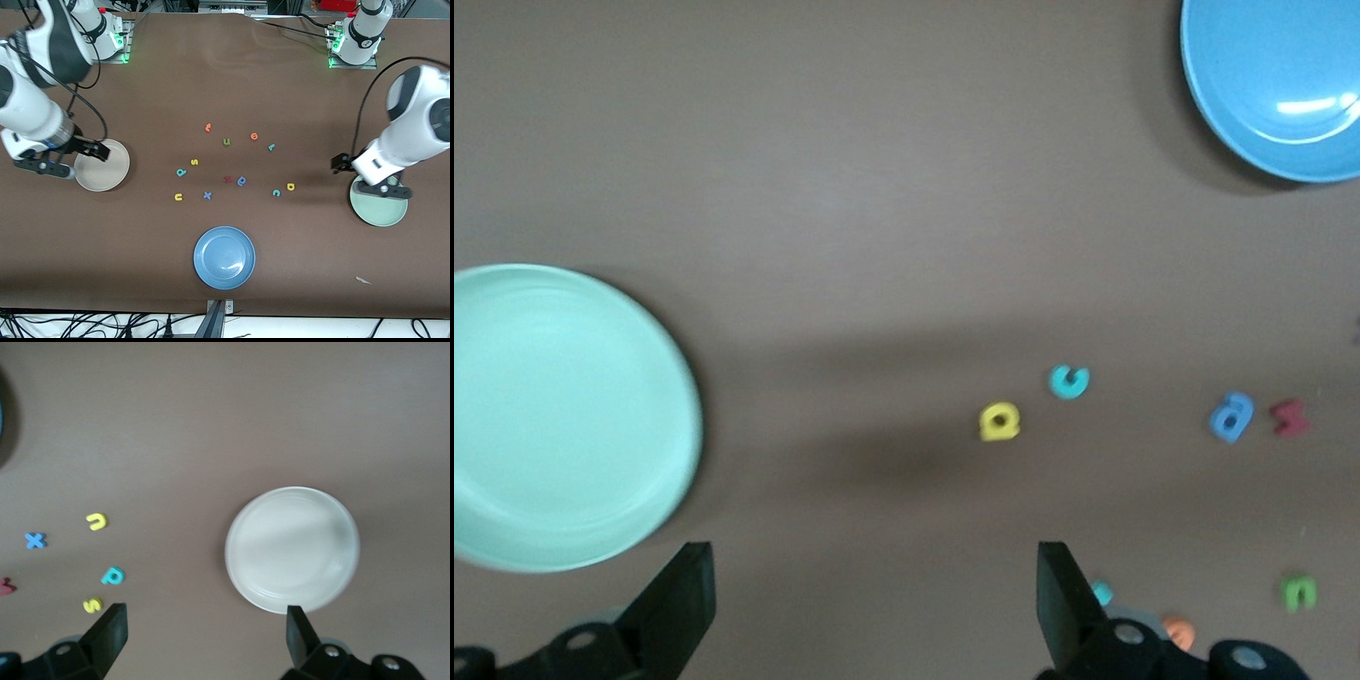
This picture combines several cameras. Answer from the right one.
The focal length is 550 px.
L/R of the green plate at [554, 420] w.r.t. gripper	left
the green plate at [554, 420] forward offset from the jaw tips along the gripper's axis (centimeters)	21.4
